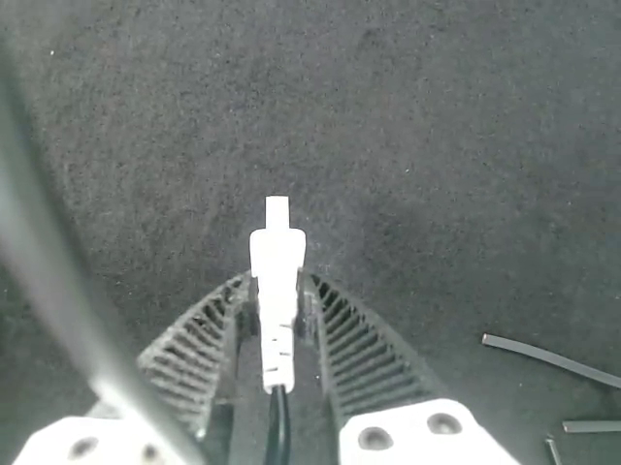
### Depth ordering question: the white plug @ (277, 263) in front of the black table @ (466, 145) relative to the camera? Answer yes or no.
yes

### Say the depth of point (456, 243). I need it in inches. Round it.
The depth is 8 inches.

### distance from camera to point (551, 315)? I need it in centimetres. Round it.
I'd say 19 centimetres.

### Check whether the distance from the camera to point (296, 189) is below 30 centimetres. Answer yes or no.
yes

